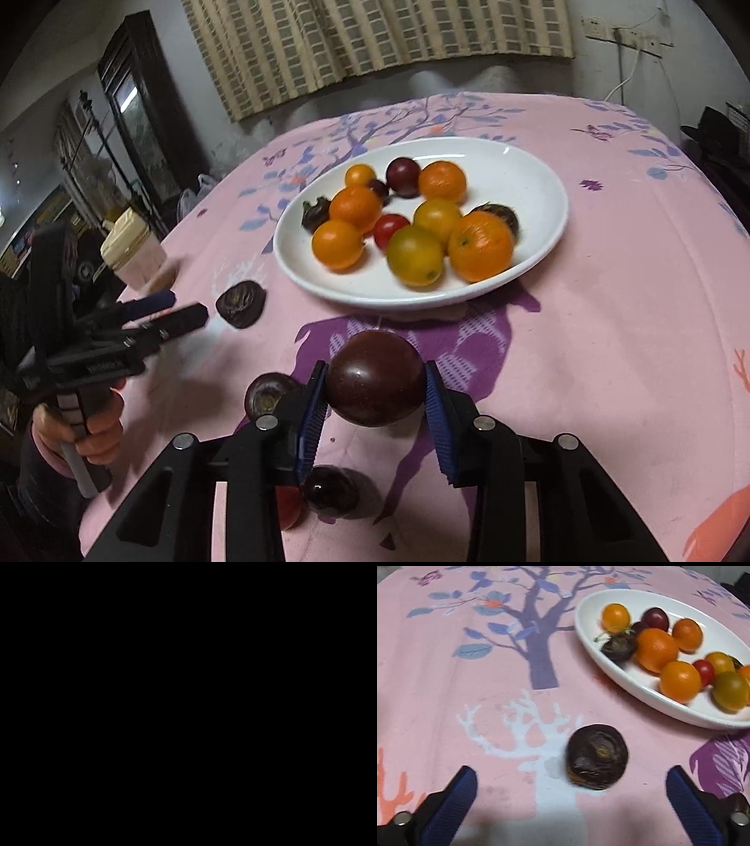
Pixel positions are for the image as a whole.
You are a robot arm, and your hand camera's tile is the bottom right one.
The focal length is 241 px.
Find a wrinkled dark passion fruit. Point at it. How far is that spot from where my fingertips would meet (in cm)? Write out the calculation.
Where the fingertips would meet: at (570, 765), depth ≈ 13.1 cm
Wrinkled dark passion fruit: at (596, 762), depth ≈ 14.5 cm
Forward = object depth - fingertip depth = 14.5 - 13.1 = 1.4 cm
Right of the fingertips ≈ 1.7 cm
Down from the fingertips ≈ 0.2 cm
Total distance = √(forward² + right² + down²) = √(1.4² + 1.7² + 0.2²) = 2.2 cm
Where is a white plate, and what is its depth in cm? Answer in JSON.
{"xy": [660, 696], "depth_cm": 16.5}
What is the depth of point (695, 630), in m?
0.258
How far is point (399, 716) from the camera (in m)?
0.163
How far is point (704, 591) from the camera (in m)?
0.517
